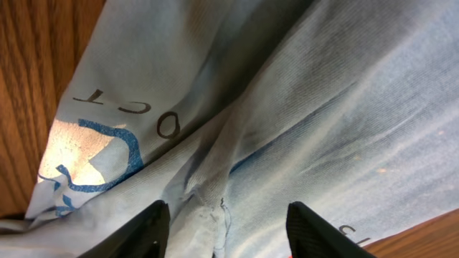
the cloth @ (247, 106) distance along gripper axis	2.0 cm
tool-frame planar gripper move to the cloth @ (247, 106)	right 0.8 cm; up 3.9 cm
